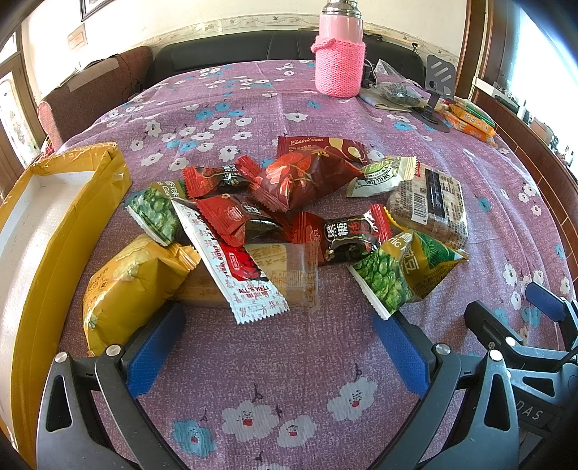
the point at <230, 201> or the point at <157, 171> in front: the point at <230, 201>
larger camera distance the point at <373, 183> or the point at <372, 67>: the point at <372, 67>
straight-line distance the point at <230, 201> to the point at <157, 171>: 4.8 inches
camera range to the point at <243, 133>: 8.6 inches
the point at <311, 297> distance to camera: 4.5 inches
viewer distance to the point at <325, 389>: 3.5 inches
